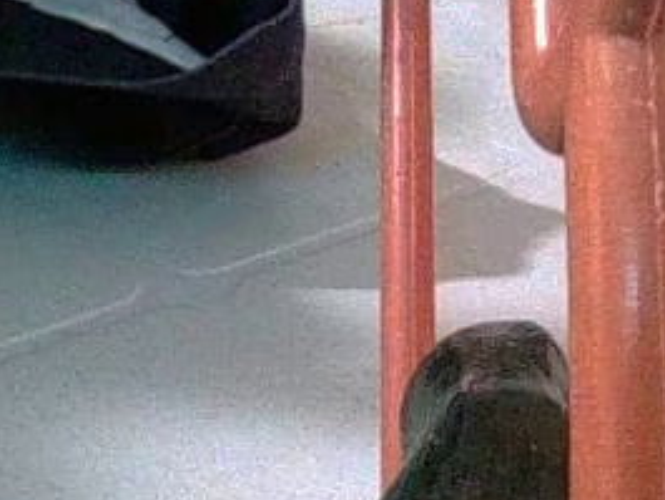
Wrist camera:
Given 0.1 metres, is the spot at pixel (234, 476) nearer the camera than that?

nope

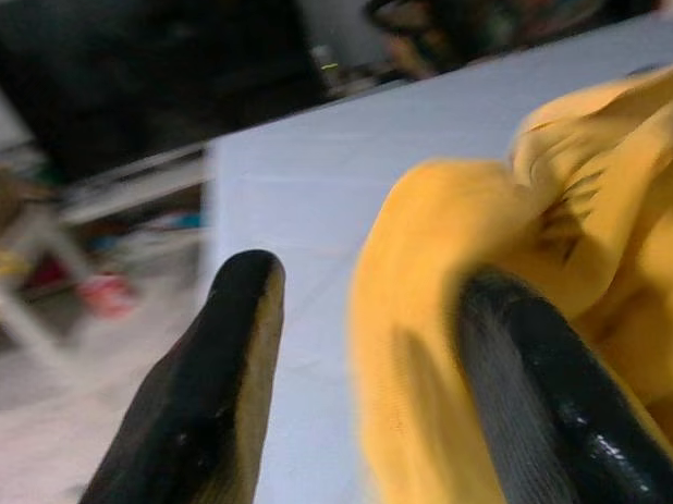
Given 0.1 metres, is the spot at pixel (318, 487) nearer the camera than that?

nope

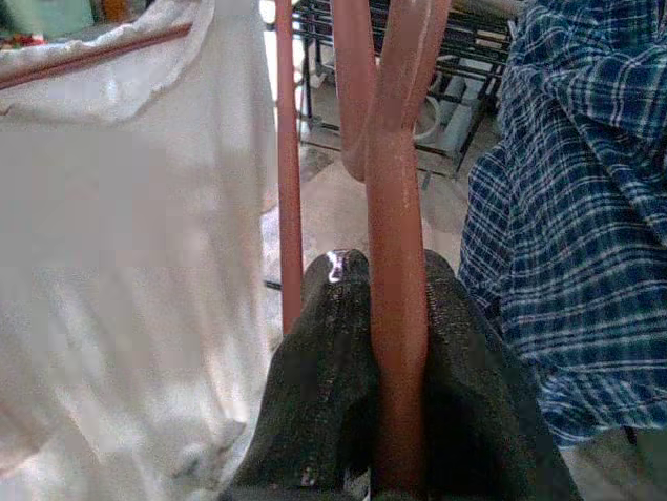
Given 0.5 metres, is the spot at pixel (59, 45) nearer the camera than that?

yep

